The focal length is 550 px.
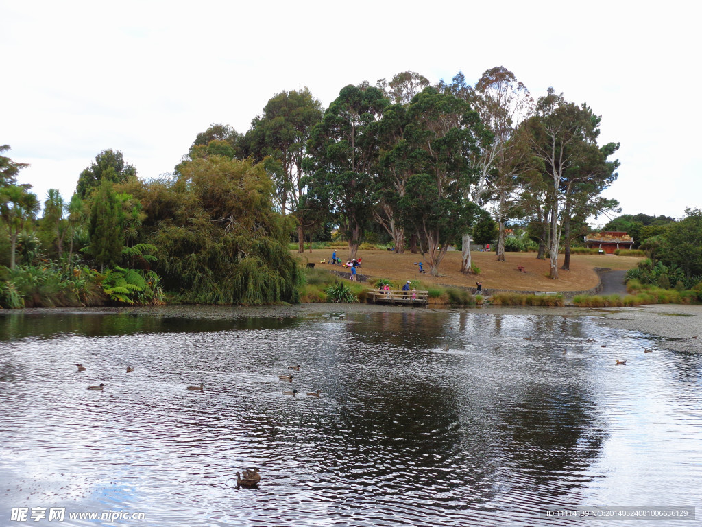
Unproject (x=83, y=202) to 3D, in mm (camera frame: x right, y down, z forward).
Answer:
(-14892, -3413, 30688)

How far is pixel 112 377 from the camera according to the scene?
13062 mm

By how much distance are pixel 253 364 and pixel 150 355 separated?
309cm

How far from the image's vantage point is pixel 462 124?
156ft

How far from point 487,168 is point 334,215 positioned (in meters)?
15.3

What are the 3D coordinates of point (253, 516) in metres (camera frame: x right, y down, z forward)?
(-1.18, 3.06, 6.68)

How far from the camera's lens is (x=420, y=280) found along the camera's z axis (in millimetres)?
46750

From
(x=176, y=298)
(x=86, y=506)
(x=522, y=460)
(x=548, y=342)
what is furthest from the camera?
(x=176, y=298)

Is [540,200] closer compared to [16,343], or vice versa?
[16,343]

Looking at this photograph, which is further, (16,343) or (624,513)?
(16,343)

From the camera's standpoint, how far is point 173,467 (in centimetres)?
803

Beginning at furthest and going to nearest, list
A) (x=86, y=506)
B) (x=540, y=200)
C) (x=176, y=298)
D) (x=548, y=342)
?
(x=540, y=200) > (x=176, y=298) > (x=548, y=342) > (x=86, y=506)

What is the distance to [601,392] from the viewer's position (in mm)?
13938

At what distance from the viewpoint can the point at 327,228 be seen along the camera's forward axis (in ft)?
258

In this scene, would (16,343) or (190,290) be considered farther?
(190,290)

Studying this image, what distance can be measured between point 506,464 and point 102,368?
1025cm

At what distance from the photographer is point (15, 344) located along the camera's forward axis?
1614 cm

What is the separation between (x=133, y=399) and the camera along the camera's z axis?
11289 millimetres

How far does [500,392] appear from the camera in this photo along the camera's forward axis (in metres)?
13.6

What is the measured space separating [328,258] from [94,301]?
30108 millimetres

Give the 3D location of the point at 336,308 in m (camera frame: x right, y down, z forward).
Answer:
(-0.89, 2.70, 33.22)

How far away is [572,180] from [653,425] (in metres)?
52.2

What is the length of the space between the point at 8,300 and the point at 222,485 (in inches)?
858
